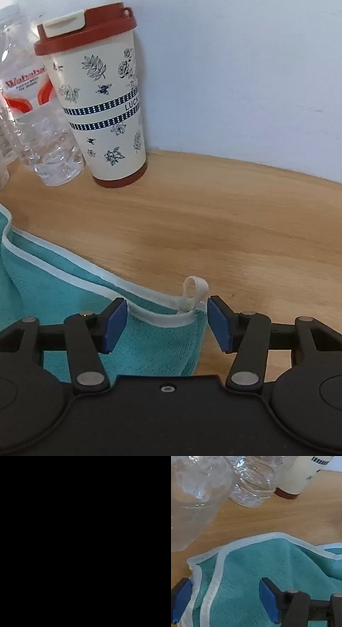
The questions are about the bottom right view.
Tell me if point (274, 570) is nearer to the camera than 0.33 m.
Yes.
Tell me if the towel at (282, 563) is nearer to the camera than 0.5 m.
Yes.
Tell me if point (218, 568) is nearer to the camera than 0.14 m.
No.
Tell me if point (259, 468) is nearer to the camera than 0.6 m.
Yes.
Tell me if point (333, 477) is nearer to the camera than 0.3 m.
No.
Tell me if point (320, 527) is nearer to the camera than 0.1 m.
No.
